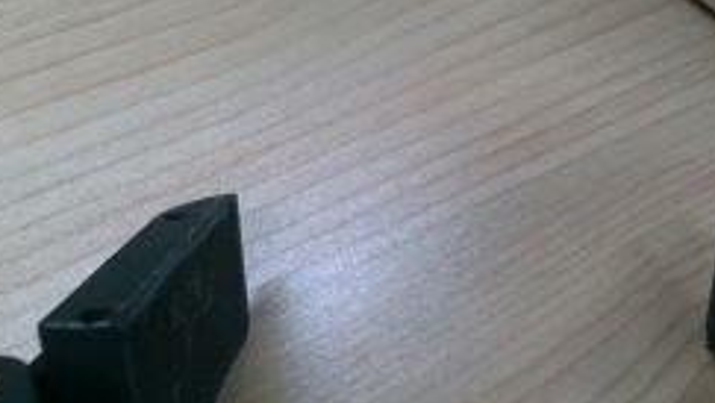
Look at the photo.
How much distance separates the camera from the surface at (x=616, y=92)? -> ~12.3 centimetres
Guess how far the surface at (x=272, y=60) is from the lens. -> ~13.2 centimetres
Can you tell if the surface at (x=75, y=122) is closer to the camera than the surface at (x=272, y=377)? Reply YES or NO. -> NO
